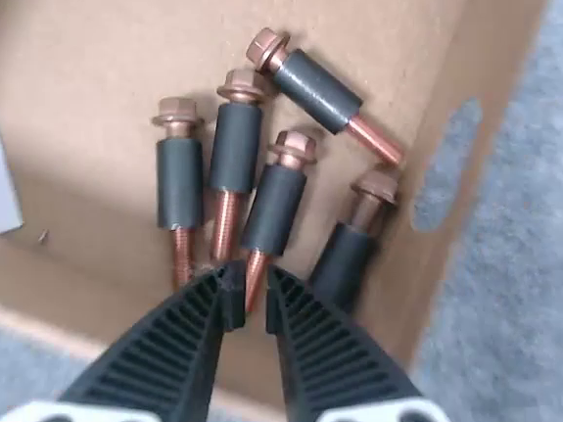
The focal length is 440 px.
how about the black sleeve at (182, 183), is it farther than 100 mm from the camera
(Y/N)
Y
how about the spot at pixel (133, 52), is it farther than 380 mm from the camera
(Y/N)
N
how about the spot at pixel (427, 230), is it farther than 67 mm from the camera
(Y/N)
Y
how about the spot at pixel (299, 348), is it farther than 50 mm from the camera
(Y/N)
Y
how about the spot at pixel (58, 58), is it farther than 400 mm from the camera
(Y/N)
N
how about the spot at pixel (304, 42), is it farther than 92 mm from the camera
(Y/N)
Y
